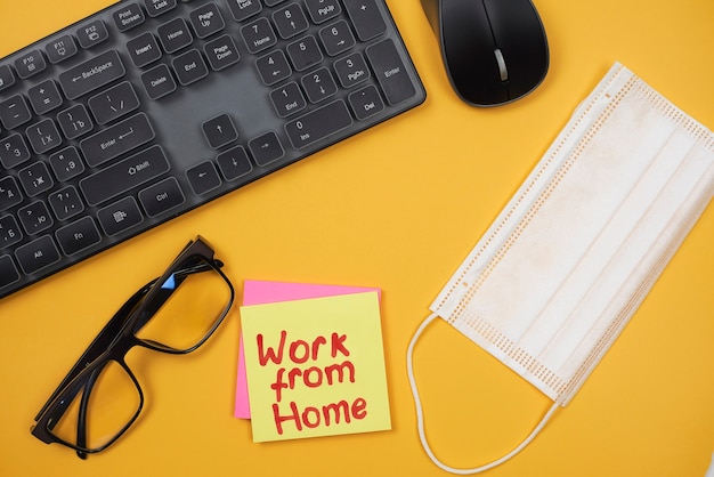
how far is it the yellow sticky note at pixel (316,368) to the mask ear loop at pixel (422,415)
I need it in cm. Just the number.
6.3

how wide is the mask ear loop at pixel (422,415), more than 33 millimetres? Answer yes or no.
yes

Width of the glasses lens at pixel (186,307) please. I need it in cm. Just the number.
5.4

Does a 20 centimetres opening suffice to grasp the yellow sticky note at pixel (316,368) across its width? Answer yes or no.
yes

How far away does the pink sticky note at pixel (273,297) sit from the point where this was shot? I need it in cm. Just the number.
56.1

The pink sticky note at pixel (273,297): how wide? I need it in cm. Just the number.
7.4

